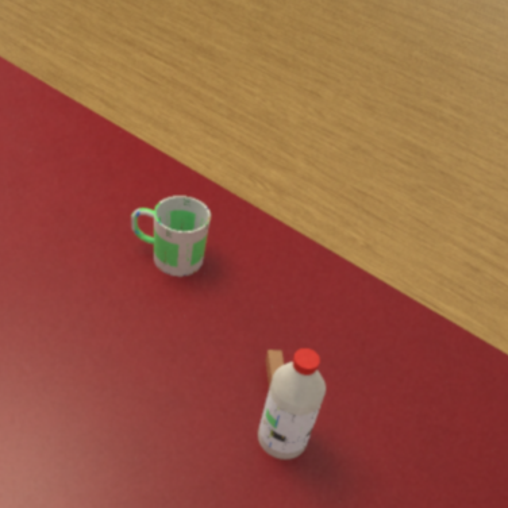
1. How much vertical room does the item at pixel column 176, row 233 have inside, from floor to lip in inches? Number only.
3.7
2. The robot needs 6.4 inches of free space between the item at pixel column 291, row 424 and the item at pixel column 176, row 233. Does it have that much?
Yes
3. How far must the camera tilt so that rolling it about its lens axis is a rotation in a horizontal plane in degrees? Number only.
48
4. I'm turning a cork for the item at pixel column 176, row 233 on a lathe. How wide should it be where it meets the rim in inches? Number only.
3.2
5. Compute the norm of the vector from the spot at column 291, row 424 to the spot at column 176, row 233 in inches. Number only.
13.9
